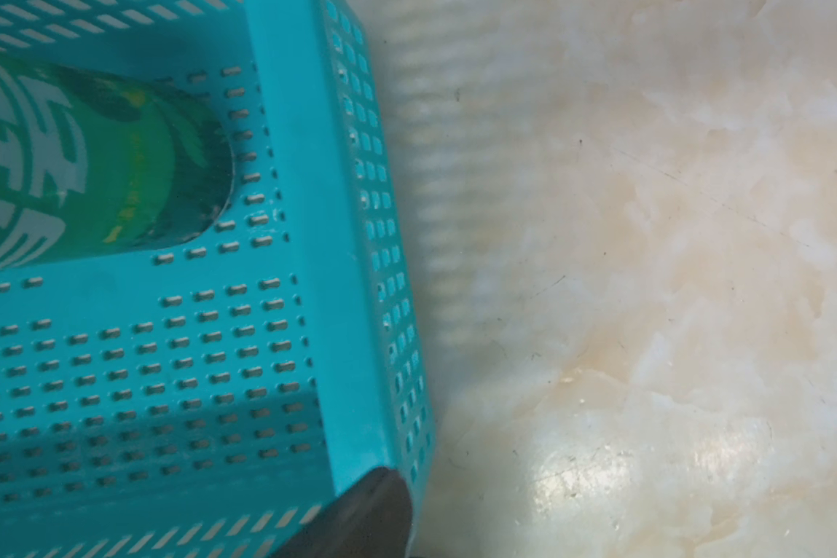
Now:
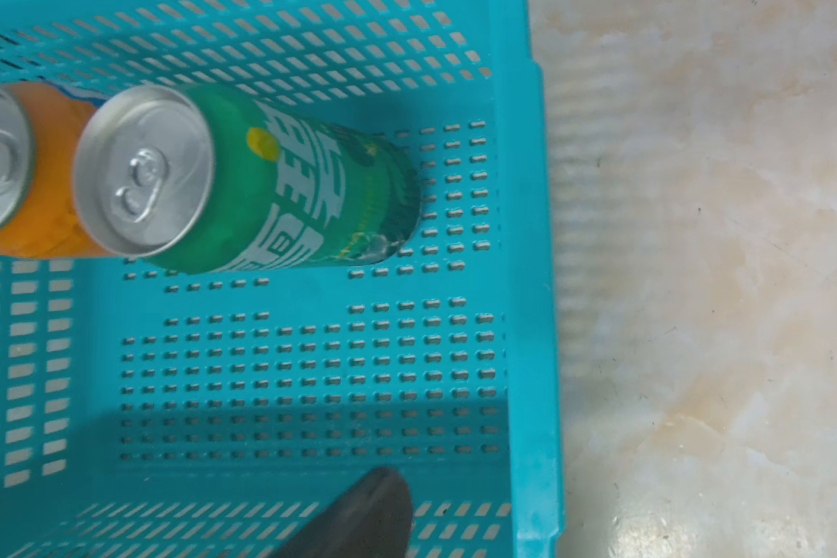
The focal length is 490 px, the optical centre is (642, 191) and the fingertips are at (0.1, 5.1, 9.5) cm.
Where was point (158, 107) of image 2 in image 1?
out of view
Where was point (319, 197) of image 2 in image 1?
[35, 166]
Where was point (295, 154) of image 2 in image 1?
out of view
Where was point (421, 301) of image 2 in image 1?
[255, 282]
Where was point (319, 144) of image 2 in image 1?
[24, 94]
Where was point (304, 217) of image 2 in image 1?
[12, 196]
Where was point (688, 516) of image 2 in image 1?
[595, 470]
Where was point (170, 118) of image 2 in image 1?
out of view
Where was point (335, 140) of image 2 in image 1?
[58, 88]
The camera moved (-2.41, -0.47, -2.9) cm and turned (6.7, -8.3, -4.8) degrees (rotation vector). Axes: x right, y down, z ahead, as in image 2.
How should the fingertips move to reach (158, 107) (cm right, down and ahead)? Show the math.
In image 1: out of view, so can't triangulate
Depth by eye ≈ 16.4 cm
Right of the camera = (x - centre x) * depth / focal length = (158 - 642) * 16.4 / 490 = -16.2 cm
Down from the camera = (y - centre y) * depth / focal length = (107 - 191) * 16.4 / 490 = -2.8 cm
Offset = (right, down, depth) - fingertips = (-16.2, -2.8, 16.4) - (0.1, 5.1, 9.5) = (-16.3, -7.9, 6.9) cm
Between the fingers? no
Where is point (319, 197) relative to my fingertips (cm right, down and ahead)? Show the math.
In image 1: (35, 166)
Lens distortion: small
With the camera's turn undone = (35, 166) rotated by (-6.7, 8.3, 4.8) degrees = (192, 182)
Parallax in x = 192 - 319 = -127 px
Pixels from centre = 192 - 642 = -450 px
Depth = (focal length * move right - pixels from centre * move ahead) / parallax = (490 * (-2.41) - (-450) * (-2.9)) / (-127) = (-1180.9 - 1305) / (-127) = -2485.9 / (-127) = 19.6 cm
Right of the camera = (x - centre x) * depth / focal length = (319 - 642) * 19.6 / 490 = -12.9 cm
Down from the camera = (y - centre y) * depth / focal length = (197 - 191) * 19.6 / 490 = 0.2 cm
Offset = (right, down, depth) - fingertips = (-12.9, 0.2, 19.6) - (0.1, 5.1, 9.5) = (-13.0, -4.9, 10.1) cm
Between the fingers? no
